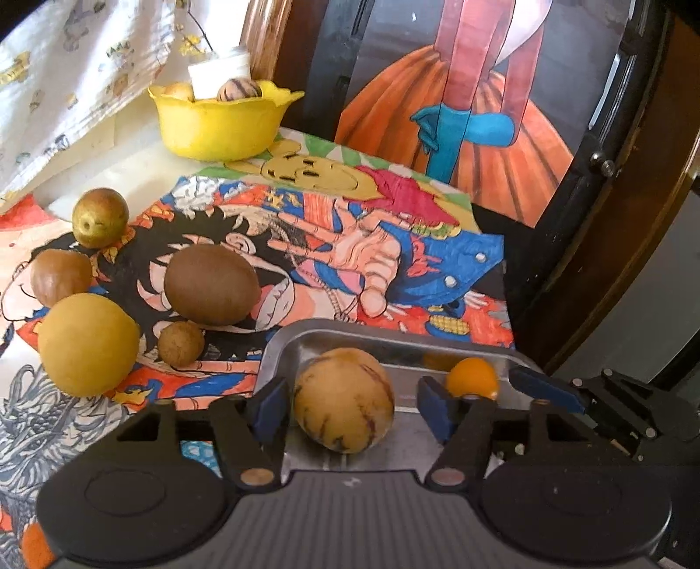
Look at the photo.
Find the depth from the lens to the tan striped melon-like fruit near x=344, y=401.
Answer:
0.138 meters
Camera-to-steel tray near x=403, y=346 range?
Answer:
0.209 meters
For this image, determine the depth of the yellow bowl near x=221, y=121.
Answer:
0.310 meters
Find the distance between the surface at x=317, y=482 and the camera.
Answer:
0.058 meters
